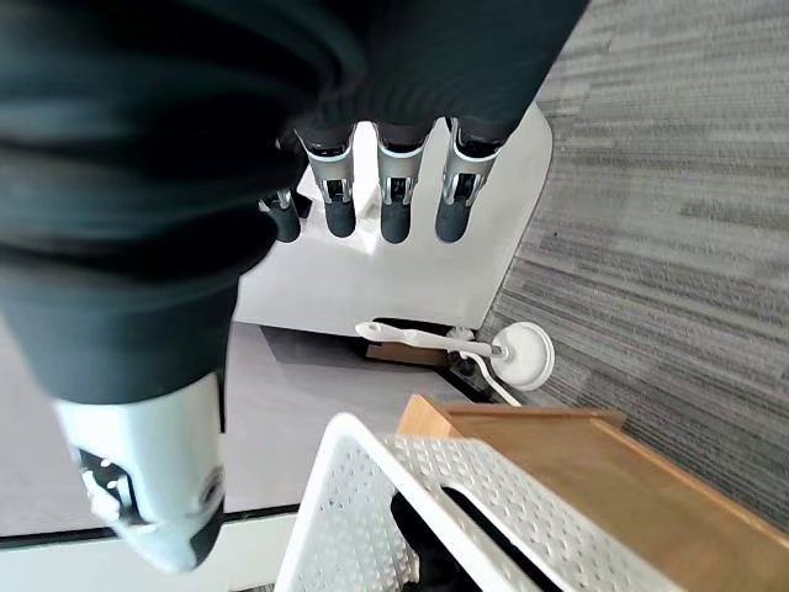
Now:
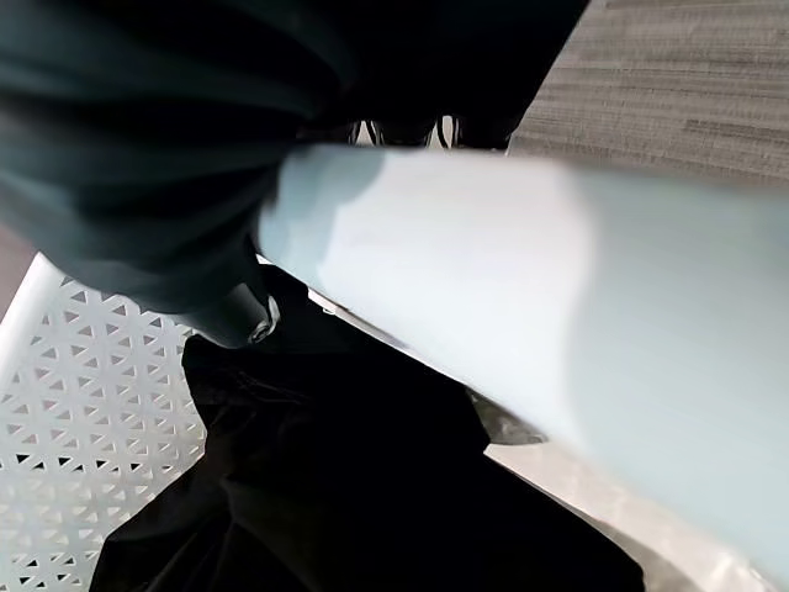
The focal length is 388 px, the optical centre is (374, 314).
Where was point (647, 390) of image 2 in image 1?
out of view
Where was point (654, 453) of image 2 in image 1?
out of view
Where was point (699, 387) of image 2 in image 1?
out of view
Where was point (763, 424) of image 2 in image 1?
out of view
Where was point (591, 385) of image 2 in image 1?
out of view
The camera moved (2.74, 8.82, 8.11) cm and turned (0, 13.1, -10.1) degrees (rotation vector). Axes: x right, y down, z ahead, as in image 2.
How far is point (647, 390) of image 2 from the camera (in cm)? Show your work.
Match in image 1: out of view, so can't triangulate
Depth ≈ 4.2 cm
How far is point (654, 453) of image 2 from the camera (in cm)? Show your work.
Match in image 1: out of view, so can't triangulate
Depth ≈ 4.3 cm
